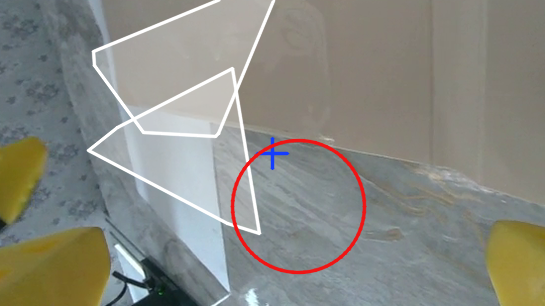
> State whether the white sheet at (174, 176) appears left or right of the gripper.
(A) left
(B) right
A
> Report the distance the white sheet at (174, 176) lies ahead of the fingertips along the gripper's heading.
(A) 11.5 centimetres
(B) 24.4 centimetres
B
